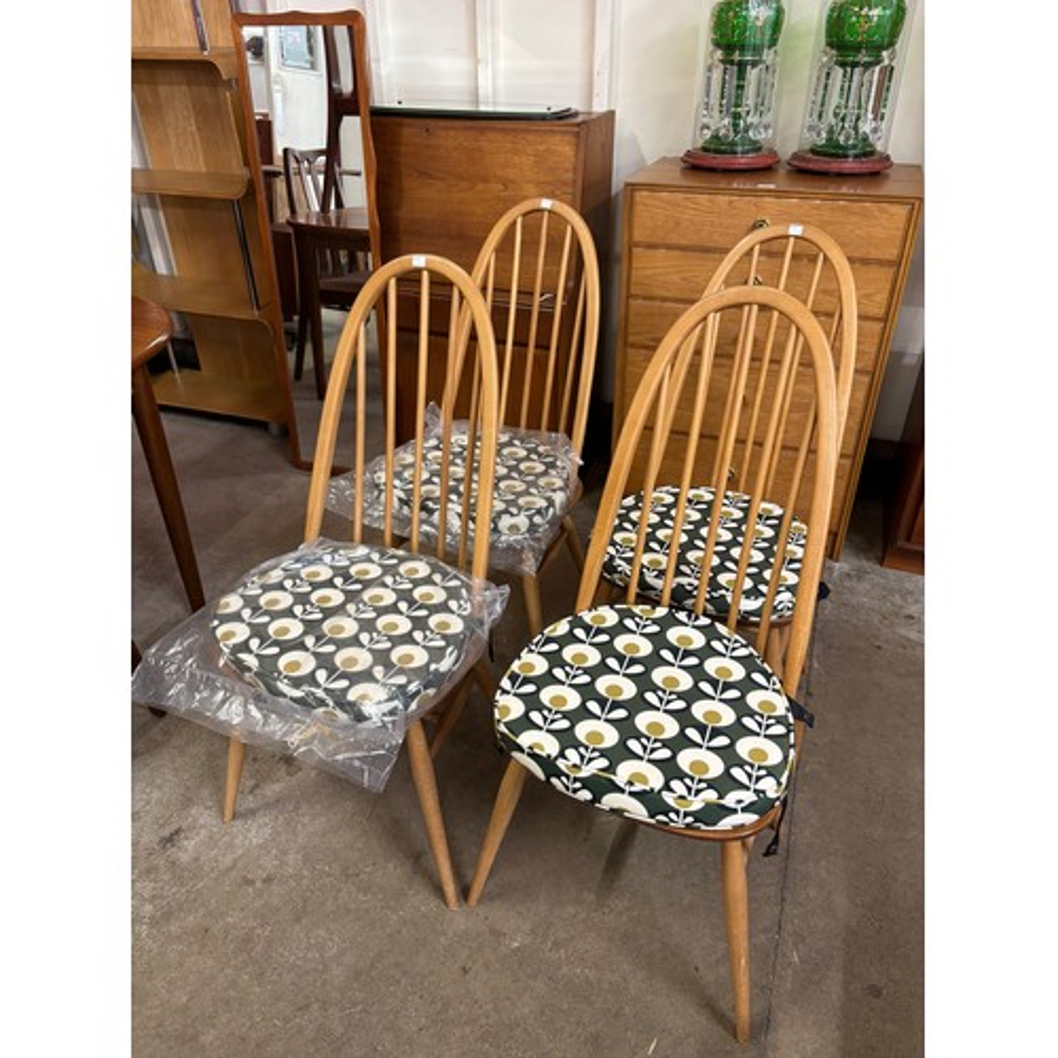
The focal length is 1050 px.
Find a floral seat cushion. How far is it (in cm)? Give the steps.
Position in the image: (650, 718)
Endpoints: (504, 676), (792, 756)
Apparent size = √((792 - 504)² + (756 - 676)²) = 299 px
Actual size ≈ 41.0 cm
Distance = focal length · actual size / apparent size = 1050 · 41.0 / 299 = 144.0 cm
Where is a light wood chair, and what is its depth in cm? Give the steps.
Position in the image: (678, 661)
Endpoints: (735, 1029), (760, 293)
Apparent size = √((760 - 735)² + (1029 - 293)²) = 736 px
Actual size ≈ 104.9 cm
Distance = focal length · actual size / apparent size = 1050 · 104.9 / 736 = 149.7 cm
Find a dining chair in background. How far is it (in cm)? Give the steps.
Position in the image: (356, 587)
Endpoints: (229, 815), (458, 269)
Apparent size = √((458 - 229)² + (815 - 269)²) = 592 px
Actual size ≈ 90.1 cm
Distance = focal length · actual size / apparent size = 1050 · 90.1 / 592 = 159.8 cm
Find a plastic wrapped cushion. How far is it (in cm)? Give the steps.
Position in the image: (326, 654)
Endpoints: (136, 692), (500, 612)
Apparent size = √((500 - 136)² + (692 - 612)²) = 373 px
Actual size ≈ 55.8 cm
Distance = focal length · actual size / apparent size = 1050 · 55.8 / 373 = 157.1 cm
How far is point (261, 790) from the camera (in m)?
1.905
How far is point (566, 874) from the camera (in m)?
1.754
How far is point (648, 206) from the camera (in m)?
2.252
